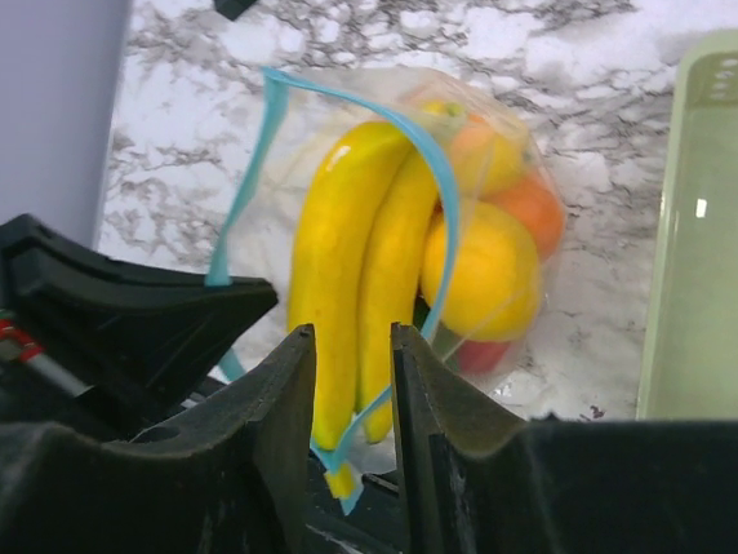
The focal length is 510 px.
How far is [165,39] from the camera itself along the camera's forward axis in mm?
571

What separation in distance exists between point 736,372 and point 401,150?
0.857 feet

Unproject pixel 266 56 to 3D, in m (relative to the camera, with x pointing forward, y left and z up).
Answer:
(0.501, 0.102, 0.220)

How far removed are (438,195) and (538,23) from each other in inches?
8.02

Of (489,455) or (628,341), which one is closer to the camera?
(489,455)

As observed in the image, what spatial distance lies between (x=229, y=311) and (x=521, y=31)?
30.7 cm

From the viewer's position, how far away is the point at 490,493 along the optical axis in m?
0.04

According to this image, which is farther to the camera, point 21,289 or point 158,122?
point 158,122

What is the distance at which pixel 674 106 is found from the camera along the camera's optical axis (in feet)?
0.86

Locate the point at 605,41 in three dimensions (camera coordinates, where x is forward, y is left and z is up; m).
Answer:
(0.354, -0.169, 0.168)

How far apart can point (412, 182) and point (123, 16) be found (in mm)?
591

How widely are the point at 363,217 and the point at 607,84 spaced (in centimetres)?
22.9

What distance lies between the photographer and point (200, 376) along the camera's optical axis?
10.04 inches

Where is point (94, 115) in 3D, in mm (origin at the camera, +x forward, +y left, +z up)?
(644, 351, 207)

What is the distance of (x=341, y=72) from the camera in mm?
459

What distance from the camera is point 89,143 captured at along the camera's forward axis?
0.65 meters

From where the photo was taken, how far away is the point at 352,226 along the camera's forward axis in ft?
0.81

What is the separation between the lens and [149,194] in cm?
58.5

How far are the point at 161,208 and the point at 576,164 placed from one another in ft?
1.44

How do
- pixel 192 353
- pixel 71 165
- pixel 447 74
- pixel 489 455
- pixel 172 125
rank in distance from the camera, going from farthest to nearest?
pixel 71 165
pixel 172 125
pixel 447 74
pixel 192 353
pixel 489 455

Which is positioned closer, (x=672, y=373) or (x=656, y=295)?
(x=656, y=295)

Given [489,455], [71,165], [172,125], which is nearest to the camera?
[489,455]

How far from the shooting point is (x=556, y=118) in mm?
371
